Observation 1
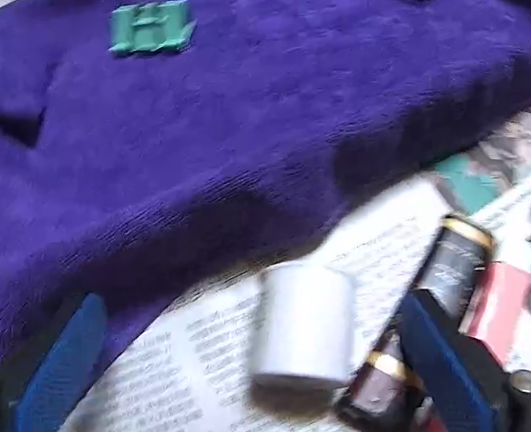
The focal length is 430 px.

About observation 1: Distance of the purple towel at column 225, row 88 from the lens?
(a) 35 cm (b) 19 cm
b
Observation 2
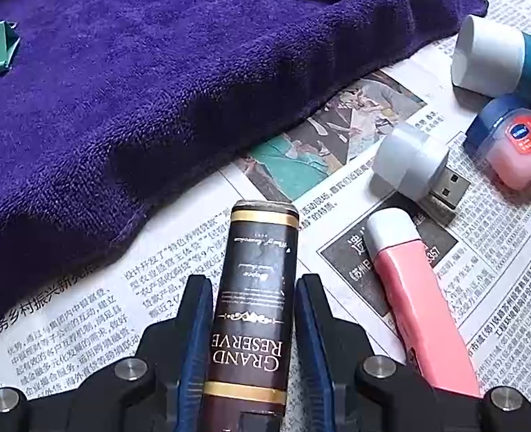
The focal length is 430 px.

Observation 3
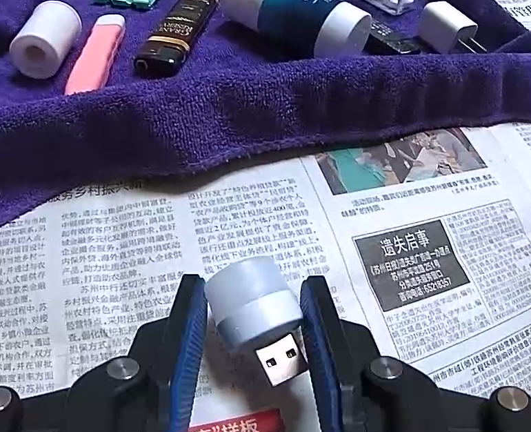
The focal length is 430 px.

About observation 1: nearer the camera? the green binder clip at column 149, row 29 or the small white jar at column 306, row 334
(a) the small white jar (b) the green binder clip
a
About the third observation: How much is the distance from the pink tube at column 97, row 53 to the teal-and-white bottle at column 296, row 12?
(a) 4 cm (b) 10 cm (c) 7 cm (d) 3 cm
b
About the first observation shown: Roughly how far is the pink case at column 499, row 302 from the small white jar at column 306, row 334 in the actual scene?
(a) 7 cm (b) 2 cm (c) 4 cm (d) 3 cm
a
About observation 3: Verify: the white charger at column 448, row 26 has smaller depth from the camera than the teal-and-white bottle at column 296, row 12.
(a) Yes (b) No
b
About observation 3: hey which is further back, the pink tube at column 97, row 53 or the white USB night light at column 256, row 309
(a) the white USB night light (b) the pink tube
b
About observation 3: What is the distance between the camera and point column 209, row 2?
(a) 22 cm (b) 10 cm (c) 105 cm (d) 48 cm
a
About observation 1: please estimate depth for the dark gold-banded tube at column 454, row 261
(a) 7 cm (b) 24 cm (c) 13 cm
c
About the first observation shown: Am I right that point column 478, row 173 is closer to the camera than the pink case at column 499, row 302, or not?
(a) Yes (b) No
b
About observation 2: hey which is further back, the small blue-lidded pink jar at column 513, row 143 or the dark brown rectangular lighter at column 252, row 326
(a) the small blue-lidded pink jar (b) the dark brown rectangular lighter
a
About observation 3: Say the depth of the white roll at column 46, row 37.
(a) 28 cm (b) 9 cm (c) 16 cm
c
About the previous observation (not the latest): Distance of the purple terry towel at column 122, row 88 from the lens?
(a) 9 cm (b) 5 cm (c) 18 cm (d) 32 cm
c
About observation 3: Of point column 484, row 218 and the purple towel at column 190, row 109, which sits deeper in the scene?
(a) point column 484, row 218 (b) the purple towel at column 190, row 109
a
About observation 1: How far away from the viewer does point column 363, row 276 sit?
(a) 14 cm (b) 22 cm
a
